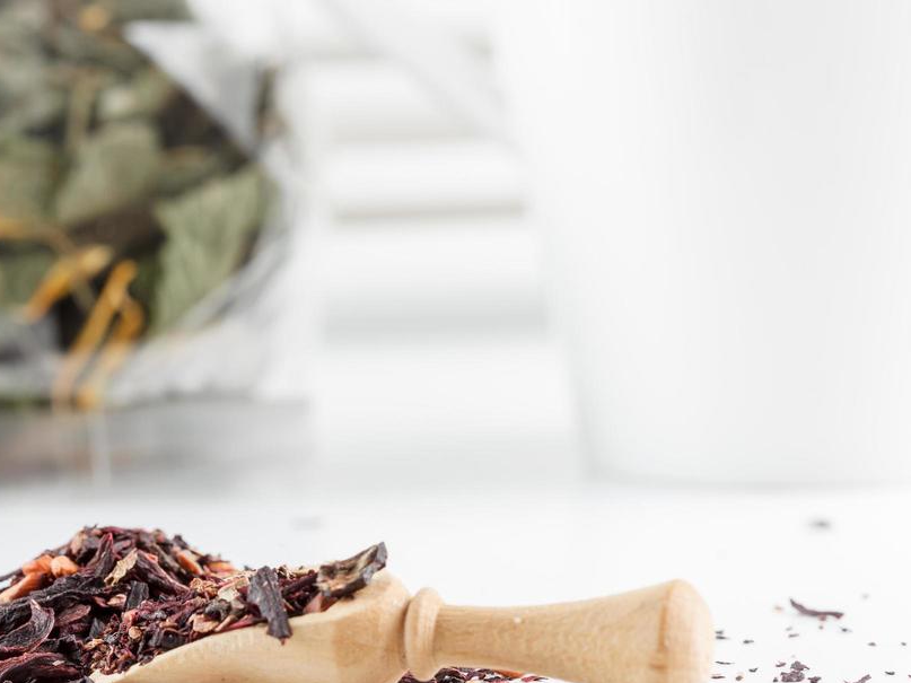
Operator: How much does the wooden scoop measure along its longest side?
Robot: 7.9 centimetres
